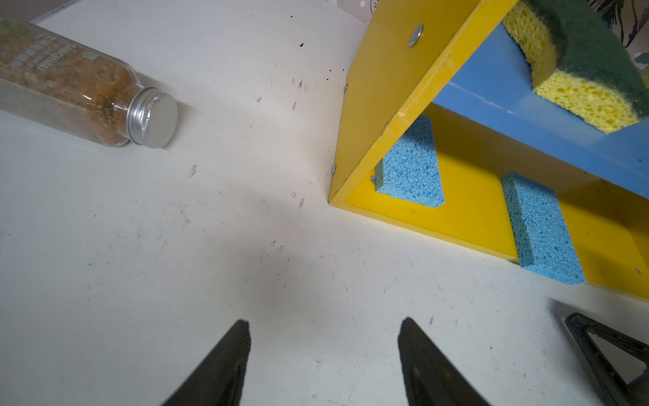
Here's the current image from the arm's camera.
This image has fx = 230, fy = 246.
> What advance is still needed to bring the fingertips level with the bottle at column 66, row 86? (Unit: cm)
Something like 10.2 cm.
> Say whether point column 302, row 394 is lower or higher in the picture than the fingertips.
In the picture, point column 302, row 394 appears lower than the fingertips.
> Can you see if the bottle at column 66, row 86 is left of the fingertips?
yes
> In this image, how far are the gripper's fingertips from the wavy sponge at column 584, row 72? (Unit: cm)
Around 18.4 cm, I'd say.
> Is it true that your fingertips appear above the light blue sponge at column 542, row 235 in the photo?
No.
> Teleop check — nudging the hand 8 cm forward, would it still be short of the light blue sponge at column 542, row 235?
yes
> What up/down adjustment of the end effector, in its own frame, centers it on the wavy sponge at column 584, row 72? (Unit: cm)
For the arm to point straight at the wavy sponge at column 584, row 72, its up/down shift in the gripper's frame is 8.9 cm up.
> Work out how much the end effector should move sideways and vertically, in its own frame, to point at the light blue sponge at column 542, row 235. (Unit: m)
The sideways and vertical offset from the gripper's axis to the light blue sponge at column 542, row 235 is 0.263 m right and 0.071 m down.
